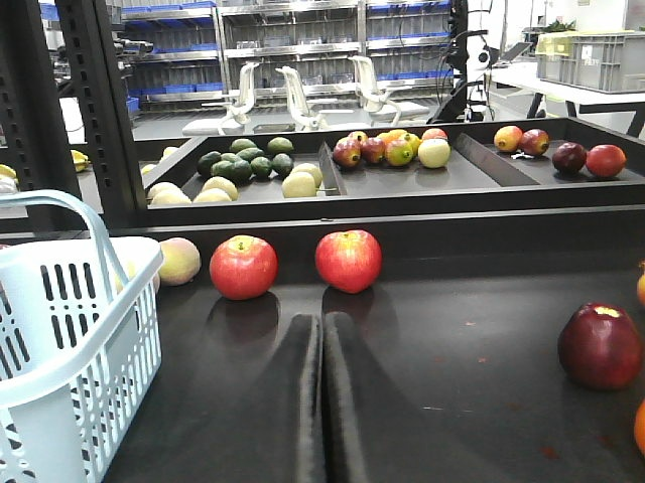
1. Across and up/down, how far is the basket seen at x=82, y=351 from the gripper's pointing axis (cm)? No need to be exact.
left by 17 and down by 15
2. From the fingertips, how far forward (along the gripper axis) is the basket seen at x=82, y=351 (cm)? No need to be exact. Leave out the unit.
21
